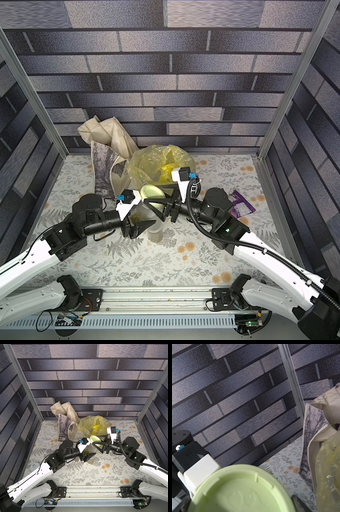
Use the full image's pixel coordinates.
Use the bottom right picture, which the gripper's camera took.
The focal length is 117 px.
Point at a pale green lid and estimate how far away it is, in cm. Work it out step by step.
Pixel: (240, 504)
Opposite edges: (191, 502), (292, 502)
Size in the image = 292 − 191 = 101 px
Physical size ≈ 7.2 cm
Distance = focal length × physical size / size in the image = 117 × 7.2 / 101 = 8.3 cm
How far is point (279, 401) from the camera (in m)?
0.762
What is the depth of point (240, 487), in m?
0.093
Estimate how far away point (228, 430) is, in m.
0.702
